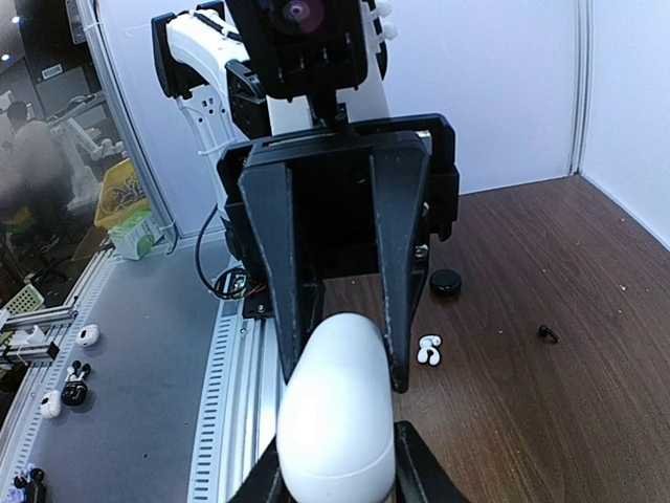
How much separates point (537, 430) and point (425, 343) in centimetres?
18.3

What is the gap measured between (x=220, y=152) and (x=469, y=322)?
0.41 m

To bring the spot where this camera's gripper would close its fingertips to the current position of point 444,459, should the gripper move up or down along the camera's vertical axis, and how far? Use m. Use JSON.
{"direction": "down", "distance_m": 0.169}

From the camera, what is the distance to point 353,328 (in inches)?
3.58

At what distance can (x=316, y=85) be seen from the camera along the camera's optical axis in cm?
10.4

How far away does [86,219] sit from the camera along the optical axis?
110.6cm

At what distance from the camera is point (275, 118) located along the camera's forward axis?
0.15 m

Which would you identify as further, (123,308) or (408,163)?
(123,308)

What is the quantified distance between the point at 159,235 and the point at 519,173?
0.89 meters

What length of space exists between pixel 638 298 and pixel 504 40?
54.9 centimetres

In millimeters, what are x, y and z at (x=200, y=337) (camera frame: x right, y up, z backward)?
(-222, -141, -525)

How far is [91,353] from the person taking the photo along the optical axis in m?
0.53

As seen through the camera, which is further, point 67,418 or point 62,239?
point 62,239

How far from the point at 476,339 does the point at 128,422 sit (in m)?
0.51

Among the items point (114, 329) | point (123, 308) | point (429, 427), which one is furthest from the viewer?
point (123, 308)

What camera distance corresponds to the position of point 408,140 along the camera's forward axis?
0.12 meters

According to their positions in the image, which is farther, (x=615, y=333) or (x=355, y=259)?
(x=615, y=333)

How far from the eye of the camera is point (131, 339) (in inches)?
21.49

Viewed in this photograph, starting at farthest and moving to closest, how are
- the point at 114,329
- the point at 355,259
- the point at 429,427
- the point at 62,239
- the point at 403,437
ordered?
the point at 62,239 > the point at 114,329 > the point at 429,427 > the point at 355,259 > the point at 403,437

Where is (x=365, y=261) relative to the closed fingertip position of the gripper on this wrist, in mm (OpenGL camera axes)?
(10, 49, -69)

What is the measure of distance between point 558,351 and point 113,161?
1347mm

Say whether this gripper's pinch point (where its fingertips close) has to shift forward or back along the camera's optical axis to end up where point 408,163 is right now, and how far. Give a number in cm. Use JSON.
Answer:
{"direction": "forward", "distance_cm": 2.4}

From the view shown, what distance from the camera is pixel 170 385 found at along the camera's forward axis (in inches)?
17.99

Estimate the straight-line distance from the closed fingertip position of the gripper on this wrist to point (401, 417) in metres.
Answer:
0.32

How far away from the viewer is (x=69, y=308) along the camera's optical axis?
614mm

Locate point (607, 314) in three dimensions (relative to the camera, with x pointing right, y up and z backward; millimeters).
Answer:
(392, -96, -412)

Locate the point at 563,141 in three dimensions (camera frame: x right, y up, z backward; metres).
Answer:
(0.554, 0.265, -0.732)
